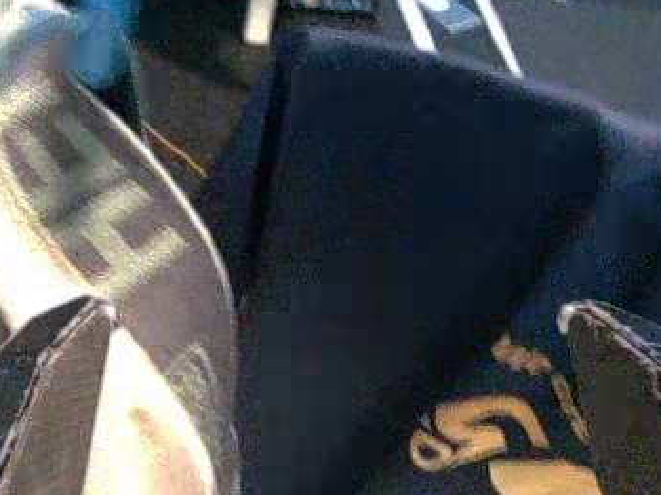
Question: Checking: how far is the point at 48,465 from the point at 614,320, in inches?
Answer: Best guess: 2.9 inches.

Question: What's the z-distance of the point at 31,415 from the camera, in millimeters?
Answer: I'd say 80 millimeters.

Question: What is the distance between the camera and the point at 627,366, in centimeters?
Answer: That's 9.7 centimeters.

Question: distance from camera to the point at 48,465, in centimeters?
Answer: 8.3 centimeters, roughly.

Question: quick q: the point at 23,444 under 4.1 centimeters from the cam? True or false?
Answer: false

